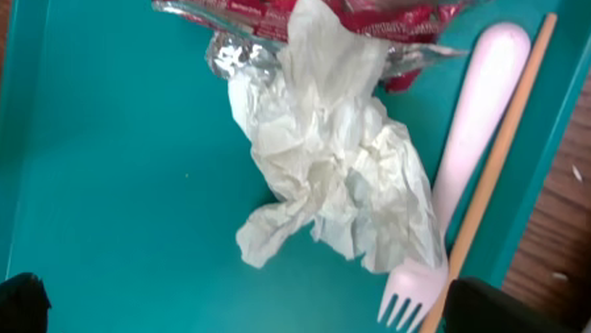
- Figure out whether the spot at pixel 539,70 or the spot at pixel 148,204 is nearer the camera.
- Of the spot at pixel 148,204 and the spot at pixel 539,70, the shallower in depth is the spot at pixel 539,70.
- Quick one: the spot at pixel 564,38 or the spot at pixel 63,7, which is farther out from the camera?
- Comparing the spot at pixel 564,38 and the spot at pixel 63,7, the more distant object is the spot at pixel 63,7.
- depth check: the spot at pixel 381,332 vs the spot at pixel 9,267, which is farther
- For the spot at pixel 381,332 versus the spot at pixel 9,267, the deeper object is the spot at pixel 9,267.
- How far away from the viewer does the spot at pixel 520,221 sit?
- As far as I can tell, the spot at pixel 520,221 is 0.203 meters from the camera.
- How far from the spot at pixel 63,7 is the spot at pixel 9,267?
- The direct distance between the spot at pixel 9,267 and the spot at pixel 63,7 works out to 0.190 meters.
